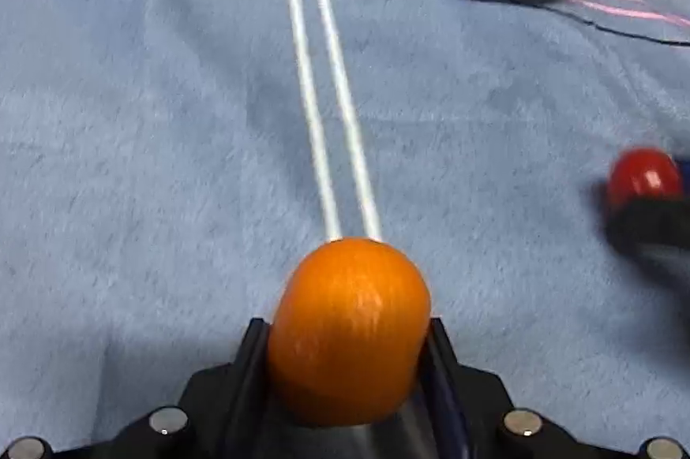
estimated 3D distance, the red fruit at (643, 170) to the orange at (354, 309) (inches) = 5
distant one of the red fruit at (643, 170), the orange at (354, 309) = red fruit
